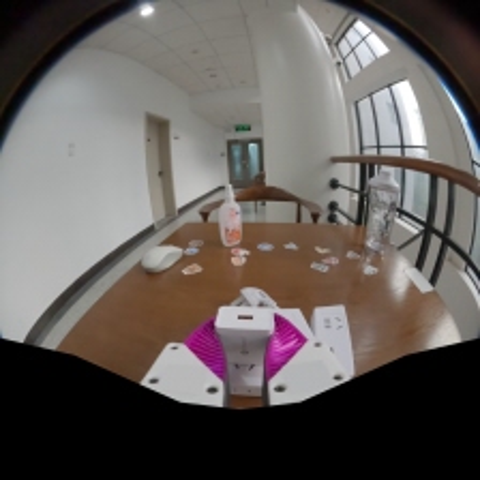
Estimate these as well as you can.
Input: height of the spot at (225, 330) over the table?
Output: 3.7 inches.
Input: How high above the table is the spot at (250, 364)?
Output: 1.7 inches.
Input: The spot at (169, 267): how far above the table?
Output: 0.0 inches.
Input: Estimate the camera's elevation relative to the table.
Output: 7.6 inches.
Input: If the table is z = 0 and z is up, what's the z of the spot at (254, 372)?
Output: 1.4 inches.
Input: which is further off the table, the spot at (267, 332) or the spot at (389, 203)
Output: The spot at (389, 203).
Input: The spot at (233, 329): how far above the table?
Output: 3.8 inches.
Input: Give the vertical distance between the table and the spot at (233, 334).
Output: 3.5 inches.
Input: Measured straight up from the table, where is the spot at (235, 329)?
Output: 3.8 inches.
